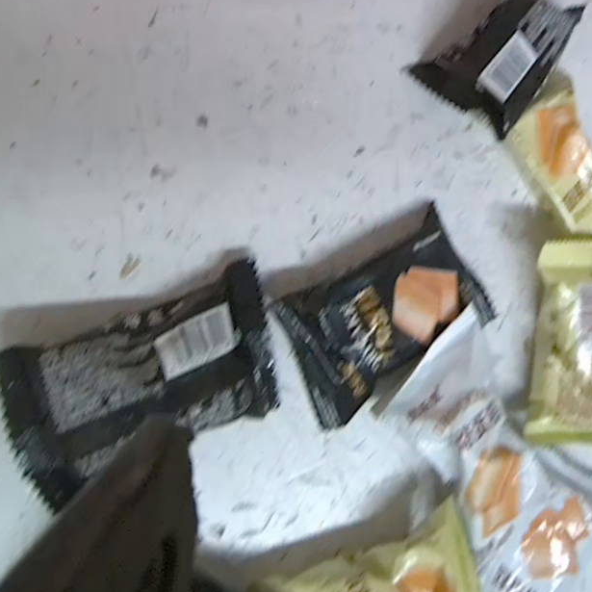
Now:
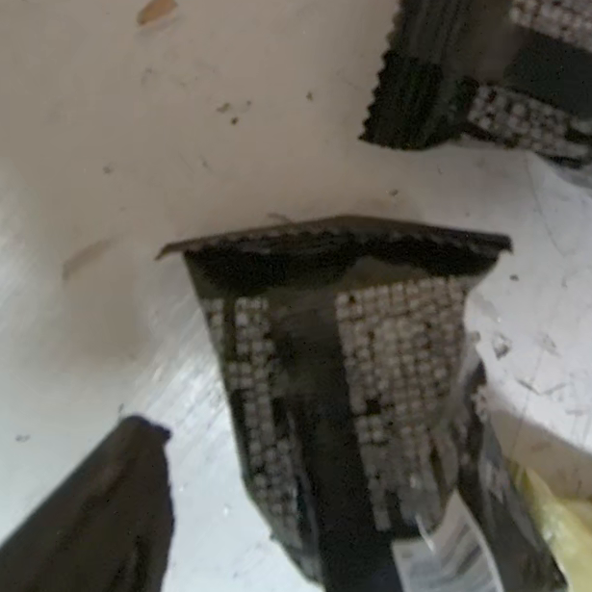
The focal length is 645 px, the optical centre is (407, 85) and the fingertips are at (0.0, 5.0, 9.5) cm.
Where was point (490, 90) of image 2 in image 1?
[75, 463]
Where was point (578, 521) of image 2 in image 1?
[303, 582]
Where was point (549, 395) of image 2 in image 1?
[267, 527]
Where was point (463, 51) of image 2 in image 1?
[52, 458]
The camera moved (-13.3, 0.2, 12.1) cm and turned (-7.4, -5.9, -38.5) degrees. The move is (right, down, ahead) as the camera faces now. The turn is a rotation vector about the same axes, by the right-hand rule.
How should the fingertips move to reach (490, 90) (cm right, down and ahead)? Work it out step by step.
Match in image 1: (75, 463)
Lens distortion: small
With the camera's turn undone = (75, 463) rotated by (7.4, 5.9, 38.5) degrees = (43, 112)
Parallax in x = 43 - 490 = -447 px
Pixels from centre = 43 - 407 = -364 px
Depth = (focal length * move right - pixels from centre * move ahead) / parallax = (645 * (-13.3) - (-364) * 12.1) / (-447) = (-8578.5 - (-4404.4)) / (-447) = -4174.1 / (-447) = 9.3 cm
Right of the camera = (x - centre x) * depth / focal length = (490 - 407) * 9.3 / 645 = 1.2 cm
Down from the camera = (y - centre y) * depth / focal length = (90 - 85) * 9.3 / 645 = 0.1 cm
Offset = (right, down, depth) - fingertips = (1.2, 0.1, 9.3) - (0.0, 5.0, 9.5) = (1.2, -4.9, -0.2) cm
If I closed now, would that point be between the fingertips? no
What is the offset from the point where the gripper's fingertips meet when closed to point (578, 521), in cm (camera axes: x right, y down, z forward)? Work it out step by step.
Match in image 1: (303, 582)
Lens distortion: small
With the camera's turn undone = (303, 582) rotated by (7.4, 5.9, 38.5) degrees = (140, 323)
Parallax in x = 140 - 578 = -438 px
Pixels from centre = 140 - 407 = -267 px
Depth = (focal length * move right - pixels from centre * move ahead) / parallax = (645 * (-13.3) - (-267) * 12.1) / (-438) = (-8578.5 - (-3230.7)) / (-438) = -5347.8 / (-438) = 12.2 cm
Right of the camera ≈ 3.2 cm
Down from the camera ≈ 7.7 cm
Offset = (right, down, depth) - fingertips = (3.2, 7.7, 12.2) - (0.0, 5.0, 9.5) = (3.2, 2.7, 2.7) cm
If I closed now, would that point be between the fingertips? no
